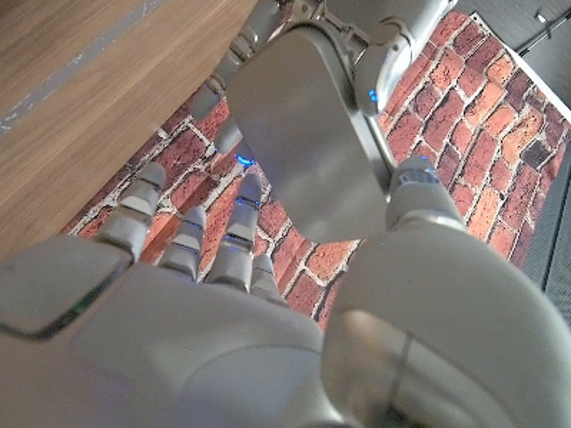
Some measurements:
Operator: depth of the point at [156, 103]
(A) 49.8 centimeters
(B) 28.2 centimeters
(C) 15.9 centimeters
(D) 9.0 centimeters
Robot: A
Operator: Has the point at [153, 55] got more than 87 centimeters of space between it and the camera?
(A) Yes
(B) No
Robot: B
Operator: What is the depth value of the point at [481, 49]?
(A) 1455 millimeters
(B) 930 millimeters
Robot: B
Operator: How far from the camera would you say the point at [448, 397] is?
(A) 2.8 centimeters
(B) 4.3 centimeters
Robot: B
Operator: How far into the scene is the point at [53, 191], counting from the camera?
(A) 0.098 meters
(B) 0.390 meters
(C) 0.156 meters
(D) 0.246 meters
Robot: B
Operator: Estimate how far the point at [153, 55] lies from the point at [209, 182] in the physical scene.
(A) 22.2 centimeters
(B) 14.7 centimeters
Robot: A
